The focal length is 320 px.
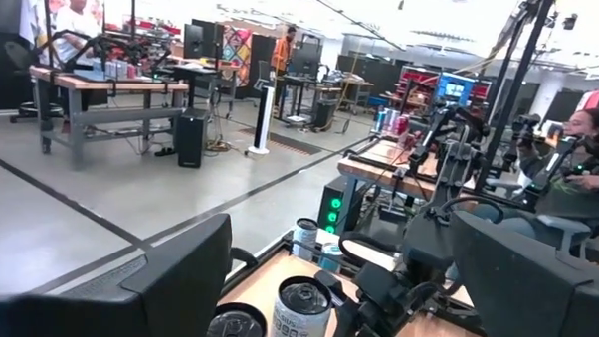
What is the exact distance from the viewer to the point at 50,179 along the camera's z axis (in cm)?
281.1

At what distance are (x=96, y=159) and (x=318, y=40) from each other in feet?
12.09

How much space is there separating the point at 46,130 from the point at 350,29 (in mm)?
4311

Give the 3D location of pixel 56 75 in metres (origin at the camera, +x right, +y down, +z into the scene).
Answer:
(-2.080, -0.800, 2.811)

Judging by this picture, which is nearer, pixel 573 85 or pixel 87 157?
pixel 87 157

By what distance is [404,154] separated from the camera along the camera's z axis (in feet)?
7.17

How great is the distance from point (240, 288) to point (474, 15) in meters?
5.25

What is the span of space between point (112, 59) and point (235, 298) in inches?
134.23

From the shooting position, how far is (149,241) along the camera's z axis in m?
2.24

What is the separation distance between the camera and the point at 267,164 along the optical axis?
13.910ft

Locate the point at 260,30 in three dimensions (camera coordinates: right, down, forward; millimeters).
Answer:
(-651, -2309, 5430)

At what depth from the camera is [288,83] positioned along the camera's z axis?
223.39 inches

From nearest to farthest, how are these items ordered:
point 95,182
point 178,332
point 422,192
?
point 178,332
point 422,192
point 95,182

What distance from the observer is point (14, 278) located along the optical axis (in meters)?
1.72

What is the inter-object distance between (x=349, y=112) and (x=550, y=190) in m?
4.23

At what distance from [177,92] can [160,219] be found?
1.89m

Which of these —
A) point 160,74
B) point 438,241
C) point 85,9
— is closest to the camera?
point 438,241

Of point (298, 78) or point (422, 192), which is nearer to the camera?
point (422, 192)

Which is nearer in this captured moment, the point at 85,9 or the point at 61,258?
the point at 61,258

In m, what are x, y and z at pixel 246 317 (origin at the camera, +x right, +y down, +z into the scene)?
(-0.052, 0.145, 0.312)

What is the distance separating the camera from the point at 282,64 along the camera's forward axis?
17.682ft

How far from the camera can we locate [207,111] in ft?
12.80

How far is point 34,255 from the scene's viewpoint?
190.0 centimetres
